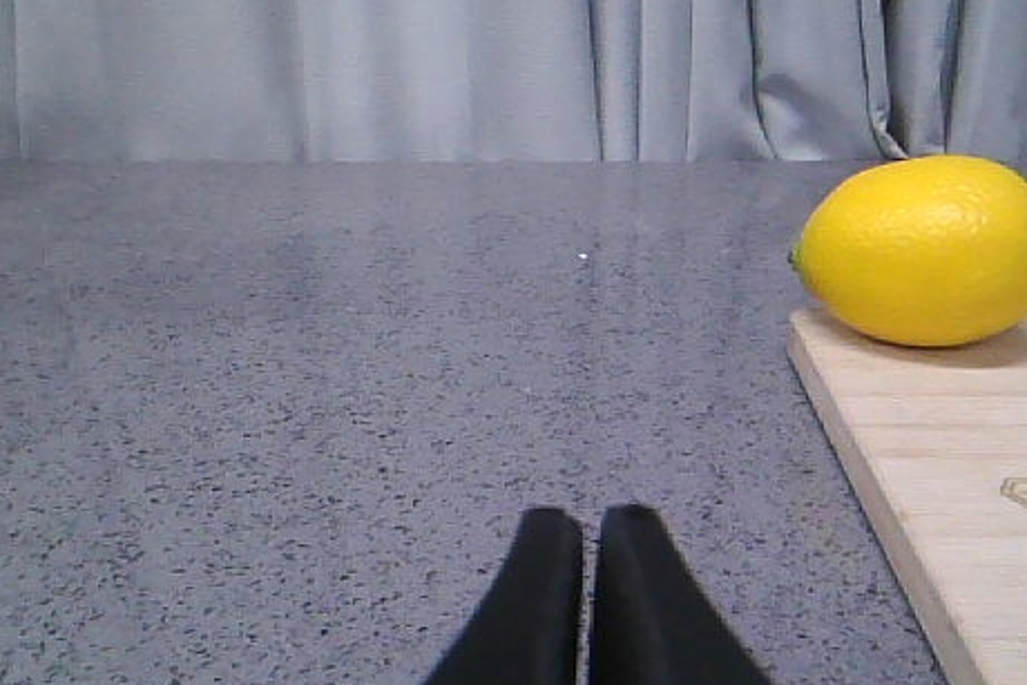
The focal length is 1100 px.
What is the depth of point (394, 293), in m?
0.497
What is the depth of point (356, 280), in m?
0.513
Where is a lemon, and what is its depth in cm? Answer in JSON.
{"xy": [934, 251], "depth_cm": 35.9}
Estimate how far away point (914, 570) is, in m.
0.273
